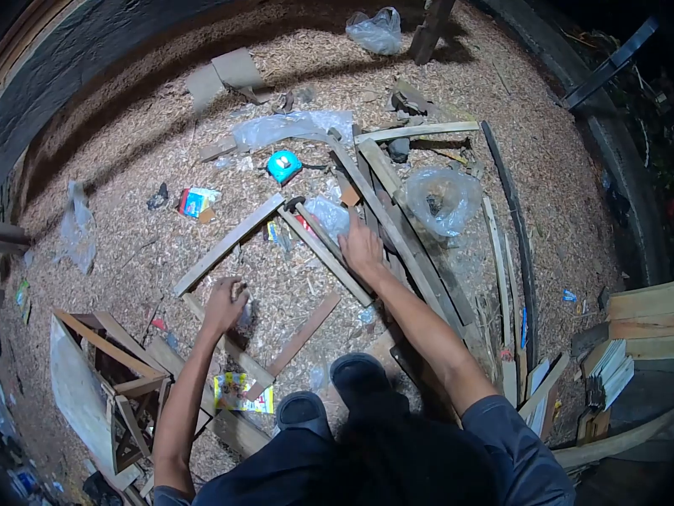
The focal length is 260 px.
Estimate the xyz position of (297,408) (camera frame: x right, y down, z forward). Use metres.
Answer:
(-0.085, 0.347, 0.501)

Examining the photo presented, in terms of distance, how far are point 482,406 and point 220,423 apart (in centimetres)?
58.4

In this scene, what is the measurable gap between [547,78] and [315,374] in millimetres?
1989

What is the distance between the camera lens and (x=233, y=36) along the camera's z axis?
0.556 metres

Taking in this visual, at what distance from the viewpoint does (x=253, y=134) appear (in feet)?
2.100

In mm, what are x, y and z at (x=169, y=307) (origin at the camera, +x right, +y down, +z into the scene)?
(-425, 139, 551)

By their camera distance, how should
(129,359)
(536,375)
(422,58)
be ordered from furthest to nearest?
(422,58), (536,375), (129,359)

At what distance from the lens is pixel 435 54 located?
71.6cm

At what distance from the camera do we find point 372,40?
0.617 m

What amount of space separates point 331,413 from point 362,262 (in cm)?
37.8

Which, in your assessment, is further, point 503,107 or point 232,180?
point 503,107

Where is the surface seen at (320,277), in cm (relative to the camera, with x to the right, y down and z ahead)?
(-3.9, 5.8, 60.6)

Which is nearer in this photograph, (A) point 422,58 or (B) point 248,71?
(B) point 248,71

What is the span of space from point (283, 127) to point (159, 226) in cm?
42.8

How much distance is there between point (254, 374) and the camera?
521 mm

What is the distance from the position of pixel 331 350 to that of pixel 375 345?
105mm

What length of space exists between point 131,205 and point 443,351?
0.832 metres

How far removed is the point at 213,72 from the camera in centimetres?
57.6

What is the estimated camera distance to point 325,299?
0.598 meters

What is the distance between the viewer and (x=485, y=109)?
712 millimetres

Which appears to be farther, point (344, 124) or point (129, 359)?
point (344, 124)

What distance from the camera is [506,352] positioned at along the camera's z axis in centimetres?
59.4

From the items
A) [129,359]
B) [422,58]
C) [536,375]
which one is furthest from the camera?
[422,58]
